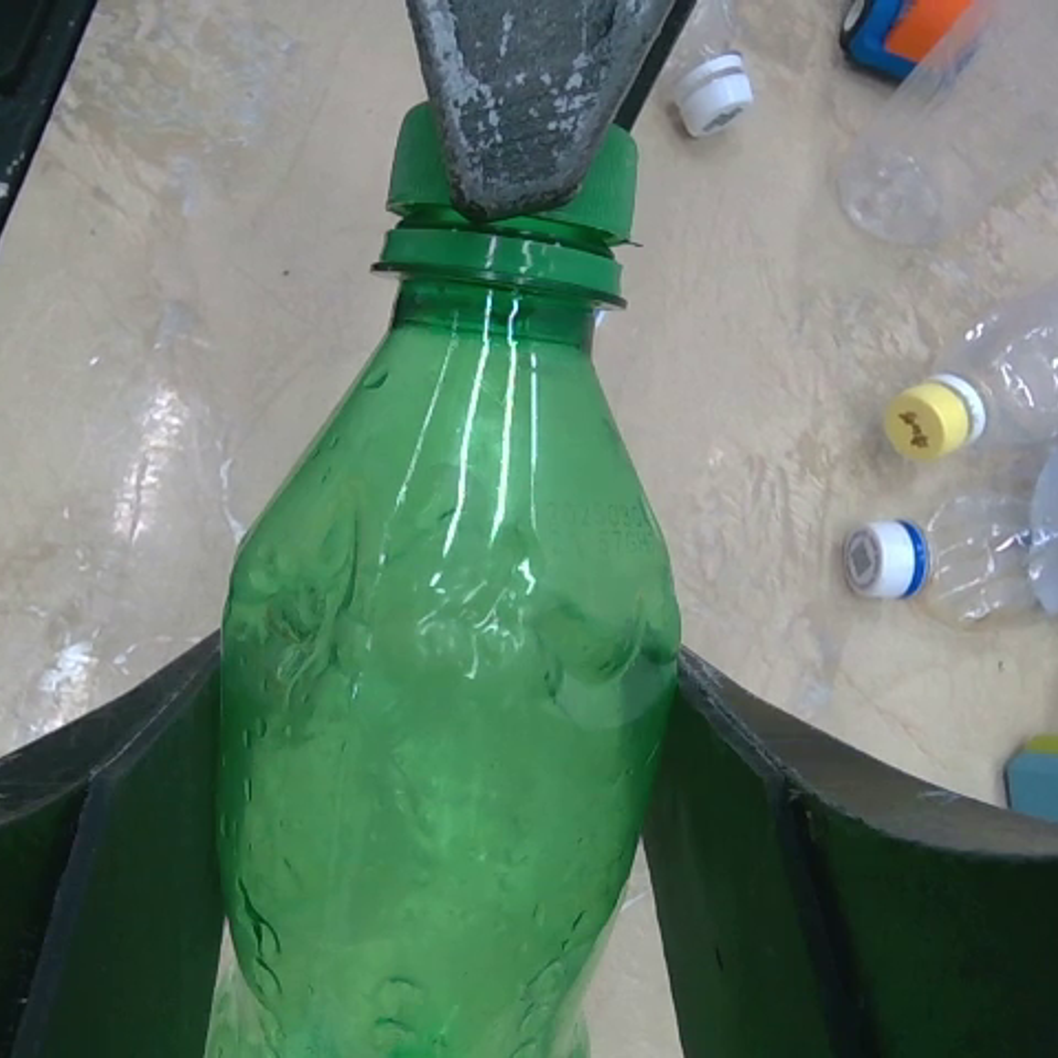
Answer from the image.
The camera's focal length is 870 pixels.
Estimate, in the real 3D scene, the distance from the yellow cap at pixel x=935, y=417 to the white cap at pixel x=878, y=556. Measure in centimetres. -> 5.8
Can the hand, opened 1 cm, get around the yellow cap at pixel x=935, y=417? -> No.
